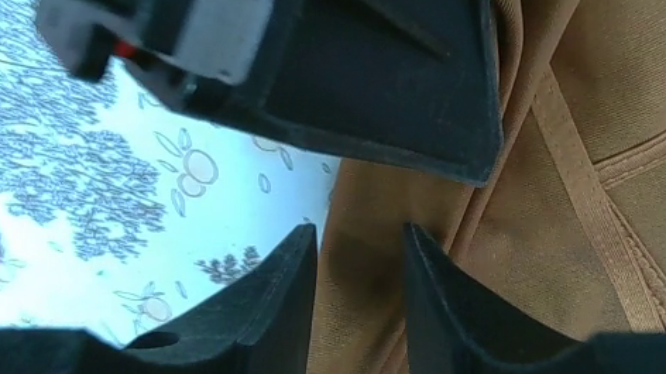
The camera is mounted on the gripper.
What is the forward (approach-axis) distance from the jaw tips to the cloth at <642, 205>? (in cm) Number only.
0.7
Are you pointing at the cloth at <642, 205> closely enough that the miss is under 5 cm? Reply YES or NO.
NO
